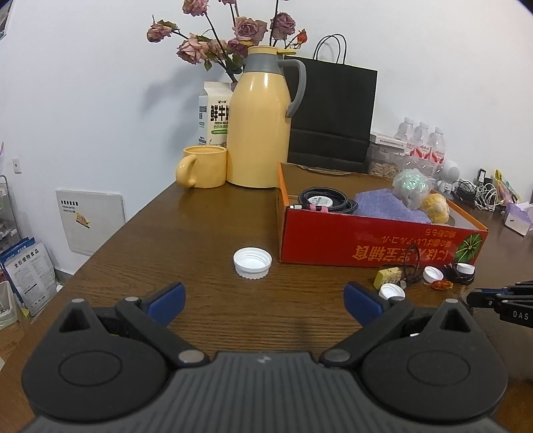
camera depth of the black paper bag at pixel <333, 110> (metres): 0.587
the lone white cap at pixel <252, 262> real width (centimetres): 4.1
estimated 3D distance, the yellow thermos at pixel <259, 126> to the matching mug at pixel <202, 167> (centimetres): 14.2
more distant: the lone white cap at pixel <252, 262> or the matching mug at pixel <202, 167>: matching mug
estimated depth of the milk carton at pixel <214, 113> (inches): 21.4
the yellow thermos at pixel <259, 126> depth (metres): 0.478
